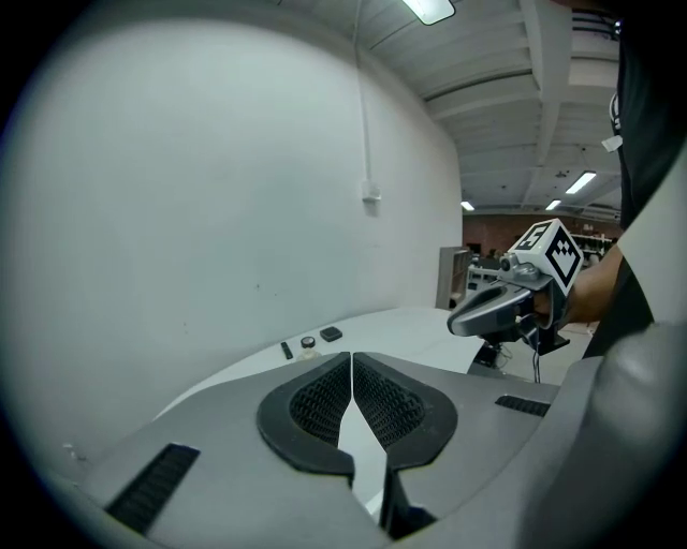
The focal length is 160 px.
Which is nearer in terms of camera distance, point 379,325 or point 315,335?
point 315,335

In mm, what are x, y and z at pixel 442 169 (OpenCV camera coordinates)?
(988, -1072, 1342)

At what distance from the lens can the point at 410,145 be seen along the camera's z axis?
92.8 cm

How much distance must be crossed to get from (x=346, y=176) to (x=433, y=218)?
0.959 m

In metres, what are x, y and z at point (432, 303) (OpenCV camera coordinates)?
(0.833, 0.286, 1.451)

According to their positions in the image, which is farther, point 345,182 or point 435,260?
point 435,260

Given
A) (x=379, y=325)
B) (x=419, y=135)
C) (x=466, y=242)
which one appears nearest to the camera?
(x=379, y=325)

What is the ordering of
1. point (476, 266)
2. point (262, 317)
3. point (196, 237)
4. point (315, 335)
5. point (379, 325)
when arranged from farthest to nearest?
point (476, 266) → point (379, 325) → point (315, 335) → point (262, 317) → point (196, 237)

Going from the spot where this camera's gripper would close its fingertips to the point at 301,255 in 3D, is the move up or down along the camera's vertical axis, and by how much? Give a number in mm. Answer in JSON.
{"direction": "up", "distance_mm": 121}

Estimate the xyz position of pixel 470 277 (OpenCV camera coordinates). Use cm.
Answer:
(341.7, 7.2, 381.0)

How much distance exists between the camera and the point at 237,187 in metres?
0.395

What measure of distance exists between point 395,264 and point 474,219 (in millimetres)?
6419

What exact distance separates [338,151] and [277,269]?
55.0 centimetres

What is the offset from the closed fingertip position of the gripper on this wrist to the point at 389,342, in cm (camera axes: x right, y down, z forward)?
(14.3, 18.6, 42.5)

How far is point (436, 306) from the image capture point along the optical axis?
1.518 metres

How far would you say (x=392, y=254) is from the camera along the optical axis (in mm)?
909

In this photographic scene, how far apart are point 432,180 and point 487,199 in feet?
16.450

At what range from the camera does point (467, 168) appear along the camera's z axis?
242.7cm

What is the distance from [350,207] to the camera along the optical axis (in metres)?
0.675

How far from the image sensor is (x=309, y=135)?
19.73 inches

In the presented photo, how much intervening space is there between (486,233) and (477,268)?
2862mm

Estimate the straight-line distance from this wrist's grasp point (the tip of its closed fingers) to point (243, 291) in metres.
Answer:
0.471

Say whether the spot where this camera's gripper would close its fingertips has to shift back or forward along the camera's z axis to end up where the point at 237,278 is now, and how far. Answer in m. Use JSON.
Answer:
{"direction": "forward", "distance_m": 0.327}

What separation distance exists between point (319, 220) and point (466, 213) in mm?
6892

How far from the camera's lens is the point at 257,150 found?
0.404 meters

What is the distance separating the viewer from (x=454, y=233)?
1.713m
